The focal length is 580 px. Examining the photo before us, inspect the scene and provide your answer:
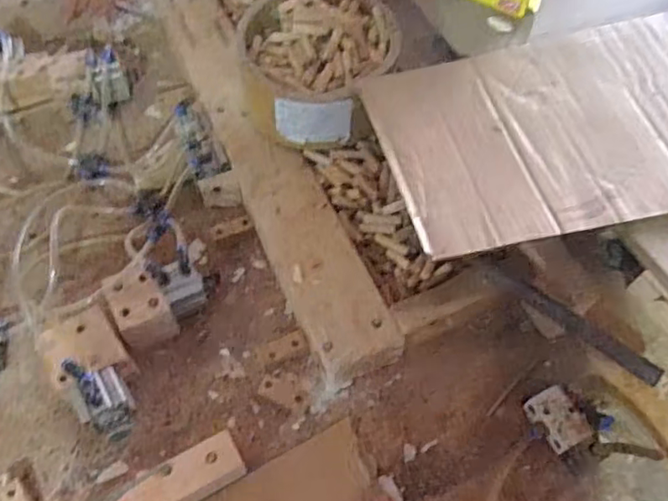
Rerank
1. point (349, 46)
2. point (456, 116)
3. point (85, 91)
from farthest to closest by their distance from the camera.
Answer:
1. point (85, 91)
2. point (349, 46)
3. point (456, 116)

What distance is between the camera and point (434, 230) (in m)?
0.626

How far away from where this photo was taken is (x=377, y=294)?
709mm

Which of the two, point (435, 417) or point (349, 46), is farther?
point (349, 46)

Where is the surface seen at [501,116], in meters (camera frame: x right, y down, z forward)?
(0.198, -0.159, 0.705)

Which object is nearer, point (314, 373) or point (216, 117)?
point (314, 373)

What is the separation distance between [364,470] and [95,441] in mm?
315

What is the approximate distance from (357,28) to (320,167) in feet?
0.635

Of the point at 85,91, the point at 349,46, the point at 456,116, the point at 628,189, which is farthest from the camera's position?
the point at 85,91

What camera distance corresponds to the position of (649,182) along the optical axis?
649 millimetres

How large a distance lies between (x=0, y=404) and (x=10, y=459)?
71mm

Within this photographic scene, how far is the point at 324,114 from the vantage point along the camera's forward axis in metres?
0.774

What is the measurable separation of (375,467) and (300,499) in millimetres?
92

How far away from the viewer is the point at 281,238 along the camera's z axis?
765 millimetres

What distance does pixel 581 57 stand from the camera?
0.747m

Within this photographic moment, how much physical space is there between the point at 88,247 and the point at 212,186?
0.633 feet

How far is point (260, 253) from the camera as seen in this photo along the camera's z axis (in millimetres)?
802

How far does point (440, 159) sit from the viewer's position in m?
0.673

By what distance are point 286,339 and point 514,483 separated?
0.315m

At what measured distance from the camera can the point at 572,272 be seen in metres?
0.716

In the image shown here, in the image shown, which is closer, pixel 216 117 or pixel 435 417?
pixel 435 417

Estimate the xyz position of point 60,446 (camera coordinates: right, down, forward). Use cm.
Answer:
(-31.9, 22.7, 65.9)

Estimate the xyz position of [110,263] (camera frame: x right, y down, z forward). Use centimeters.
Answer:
(-31.0, 1.9, 79.7)
